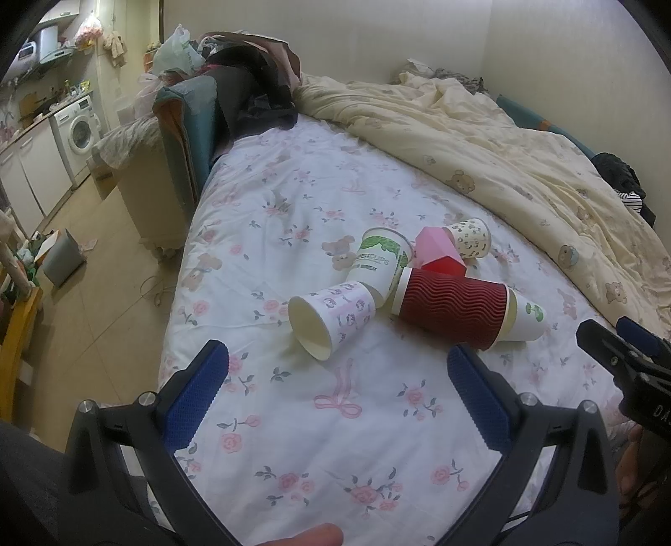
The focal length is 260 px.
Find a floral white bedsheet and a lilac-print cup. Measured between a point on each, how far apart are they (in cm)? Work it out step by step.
Floral white bedsheet: at (367, 440), depth ≈ 20.5 cm
Lilac-print cup: at (325, 319), depth ≈ 22.3 cm
Offset across the image ≈ 12.5 cm
Depth offset = 22.3 − 20.5 = 1.8 cm
Total distance = √(offset across the image² + depth offset²) = √(12.5² + 1.8²) = 12.6 cm
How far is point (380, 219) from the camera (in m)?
0.435
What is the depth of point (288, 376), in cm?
24.1
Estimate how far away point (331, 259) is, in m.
0.361
